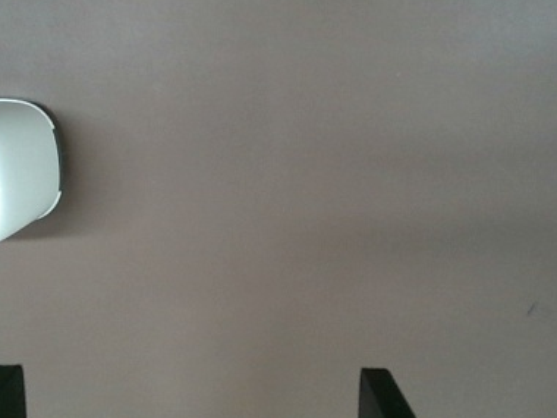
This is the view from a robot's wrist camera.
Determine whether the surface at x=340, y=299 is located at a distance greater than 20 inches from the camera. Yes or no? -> yes
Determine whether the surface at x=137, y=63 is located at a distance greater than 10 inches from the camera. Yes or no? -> yes
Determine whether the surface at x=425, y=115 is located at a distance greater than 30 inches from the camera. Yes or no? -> no
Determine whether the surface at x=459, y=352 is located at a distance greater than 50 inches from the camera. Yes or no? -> no
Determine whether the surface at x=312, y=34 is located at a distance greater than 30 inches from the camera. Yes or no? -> no
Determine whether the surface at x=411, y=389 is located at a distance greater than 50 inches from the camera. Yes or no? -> no
